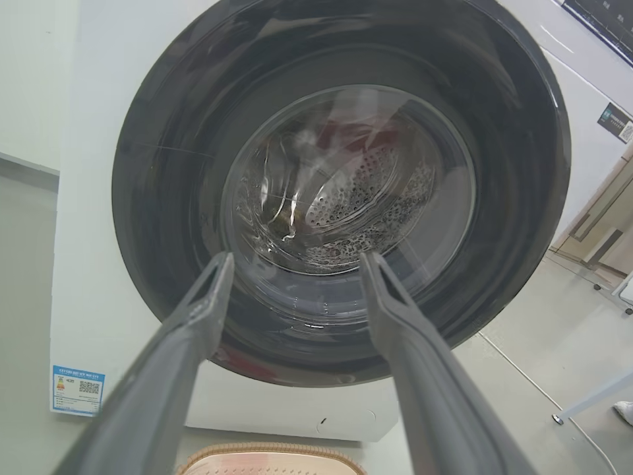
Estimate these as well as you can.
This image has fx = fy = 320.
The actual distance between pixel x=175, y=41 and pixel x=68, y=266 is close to 0.272 m.
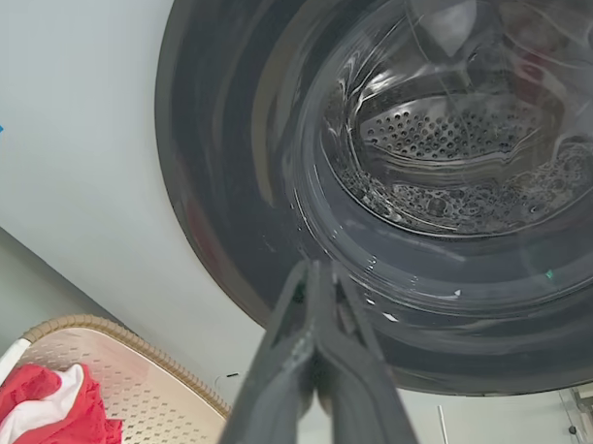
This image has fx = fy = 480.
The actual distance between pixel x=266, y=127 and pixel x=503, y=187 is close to 0.217 m.
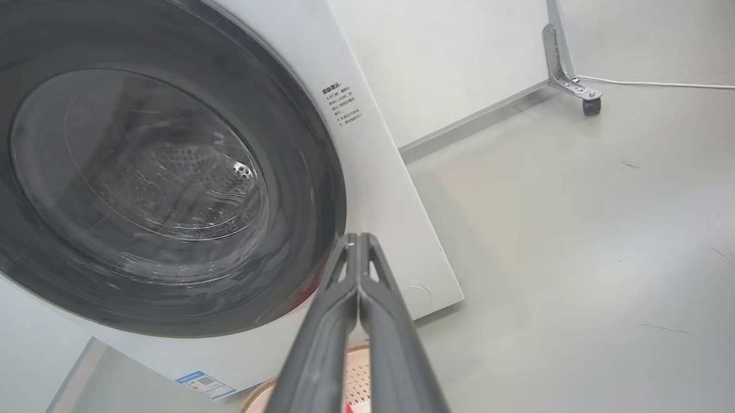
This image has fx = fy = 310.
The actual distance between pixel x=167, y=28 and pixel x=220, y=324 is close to 0.393 m.
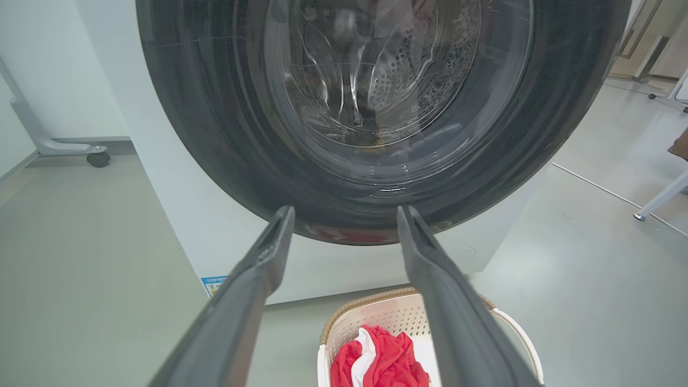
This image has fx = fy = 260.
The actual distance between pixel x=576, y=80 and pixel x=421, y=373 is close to 0.456 m.
